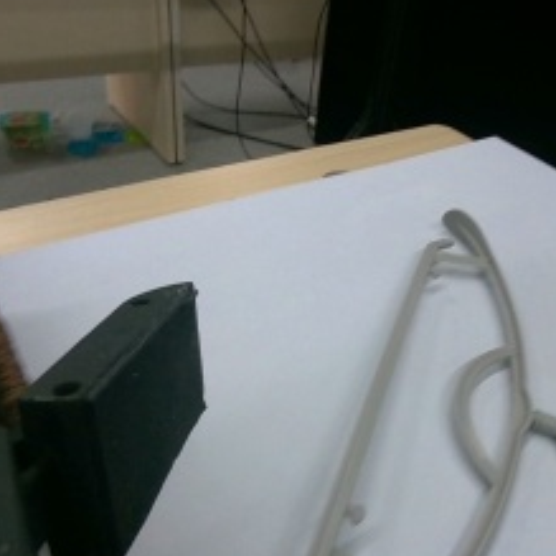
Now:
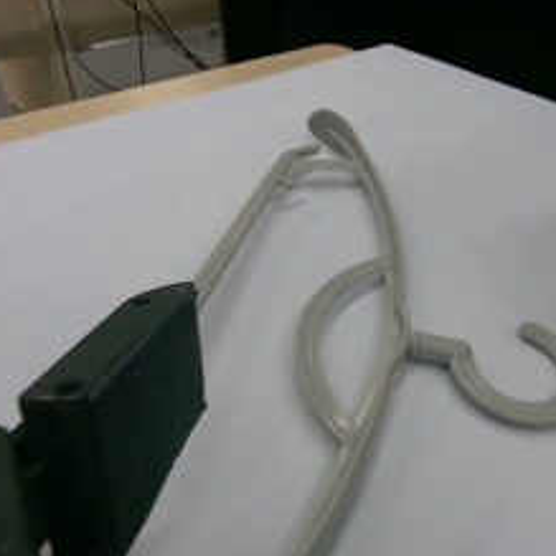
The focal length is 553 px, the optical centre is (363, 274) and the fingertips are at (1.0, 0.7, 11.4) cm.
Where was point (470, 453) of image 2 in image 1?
out of view
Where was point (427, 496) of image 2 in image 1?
[548, 530]
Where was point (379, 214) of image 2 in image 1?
[502, 306]
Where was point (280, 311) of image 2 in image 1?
[436, 379]
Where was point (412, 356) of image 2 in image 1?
[533, 428]
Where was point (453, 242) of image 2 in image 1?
out of view
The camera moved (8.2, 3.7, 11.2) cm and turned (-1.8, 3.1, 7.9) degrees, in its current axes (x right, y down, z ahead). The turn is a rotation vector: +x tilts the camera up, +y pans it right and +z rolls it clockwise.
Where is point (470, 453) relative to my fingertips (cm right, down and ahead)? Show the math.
Same point in image 1: out of view, so can't triangulate
Depth ≈ 22.6 cm
Right of the camera = (x − centre x) × depth ÷ focal length = (470 − 363) × 22.6 ÷ 553 = 4.4 cm
Down from the camera = (y − centre y) × depth ÷ focal length = (453 − 274) × 22.6 ÷ 553 = 7.3 cm
From the fingertips = (right, down, depth) − fingertips = (4.4, 7.3, 22.6) − (1.0, 0.7, 11.4) = (3.4, 6.6, 11.2) cm
If I closed now, would that point be between the fingertips? no
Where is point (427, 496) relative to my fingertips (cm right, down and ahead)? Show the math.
Same point in image 1: (548, 530)
Lens distortion: small
With the camera's turn undone = (548, 530) rotated by (1.8, -3.1, -7.9) degrees = (544, 480)
Disparity in x = 544 − 427 = 117 px
Pixels from centre = 544 − 363 = 181 px
Depth = (focal length × move right − pixels from centre × move ahead) ÷ disparity = (553 × 8.2 − 181 × 11.2) ÷ 117 = (4534.6 − 2027.2) ÷ 117 = 2507.4 ÷ 117 = 21.4 cm
Right of the camera = (x − centre x) × depth ÷ focal length = (427 − 363) × 21.4 ÷ 553 = 2.5 cm
Down from the camera = (y − centre y) × depth ÷ focal length = (496 − 274) × 21.4 ÷ 553 = 8.6 cm
From the fingertips = (right, down, depth) − fingertips = (2.5, 8.6, 21.4) − (1.0, 0.7, 11.4) = (1.5, 7.9, 10.0) cm
If I closed now, would that point be between the fingertips? no
